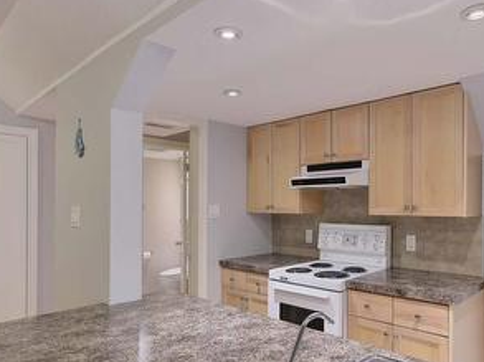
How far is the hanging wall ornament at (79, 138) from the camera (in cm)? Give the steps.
Edges: (77, 119), (82, 157)
True size ~ 21.9 cm
Size in the image = sqrt((82 - 77)**2 + (157 - 119)**2) = 38 px
Focal length ~ 390 px
Distance = focal length * true size / size in the image = 390 * 21.9 / 38 = 224.8 cm
